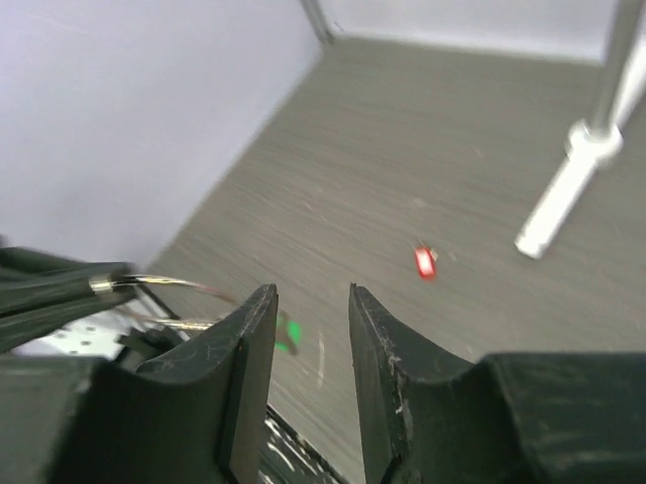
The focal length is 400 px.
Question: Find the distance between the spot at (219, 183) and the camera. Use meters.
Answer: 0.844 m

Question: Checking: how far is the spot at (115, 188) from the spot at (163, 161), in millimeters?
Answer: 106 mm

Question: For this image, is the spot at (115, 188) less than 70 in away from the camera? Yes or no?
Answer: yes

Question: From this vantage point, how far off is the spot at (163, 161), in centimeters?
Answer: 80.9 cm

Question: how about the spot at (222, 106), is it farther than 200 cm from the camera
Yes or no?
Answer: no

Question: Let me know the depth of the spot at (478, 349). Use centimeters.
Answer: 48.3 cm

